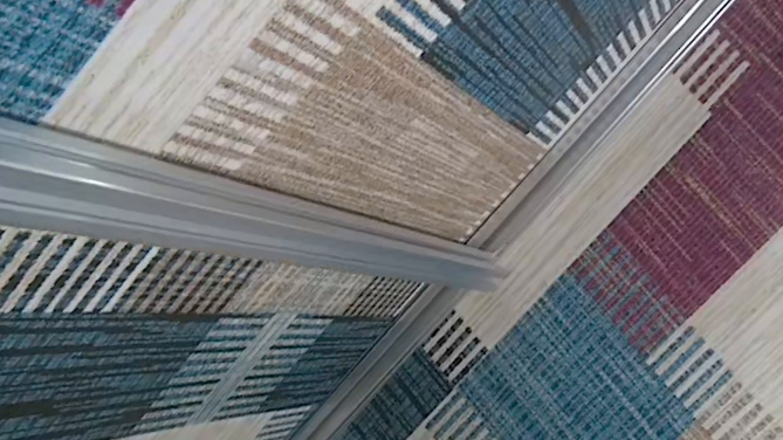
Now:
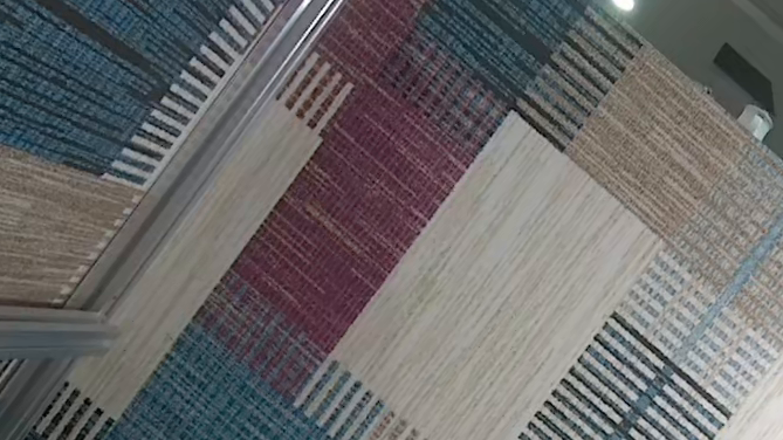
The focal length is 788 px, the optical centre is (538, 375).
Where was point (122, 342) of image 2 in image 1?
[506, 281]
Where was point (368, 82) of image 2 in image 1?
[764, 61]
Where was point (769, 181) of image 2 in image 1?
out of view
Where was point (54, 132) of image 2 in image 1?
[514, 95]
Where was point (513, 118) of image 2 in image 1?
out of view
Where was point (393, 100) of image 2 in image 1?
out of view
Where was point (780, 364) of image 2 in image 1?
out of view
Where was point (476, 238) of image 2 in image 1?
out of view
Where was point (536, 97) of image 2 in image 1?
out of view
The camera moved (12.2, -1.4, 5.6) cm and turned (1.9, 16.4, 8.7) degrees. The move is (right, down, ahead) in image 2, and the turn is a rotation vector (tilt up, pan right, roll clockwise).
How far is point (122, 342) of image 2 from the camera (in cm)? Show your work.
In image 1: (506, 281)
Lens distortion: small
Without the rotation = (506, 281) rotated by (-1.9, -16.4, -8.7) degrees = (259, 327)
Parallax in x = 259 - 122 = 137 px
Pixels from centre = 259 - 538 = -279 px
Depth = (focal length * move right - pixels from centre * move ahead) / parallax = (788 * 12.2 - (-279) * 5.6) / 137 = (9613.6 - (-1562.4)) / 137 = 11176 / 137 = 81.6 cm
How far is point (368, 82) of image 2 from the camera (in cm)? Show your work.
In image 1: (764, 61)
Lens distortion: small, but non-square pixels can throw off triangulation
Depth by eye: about 80.1 cm
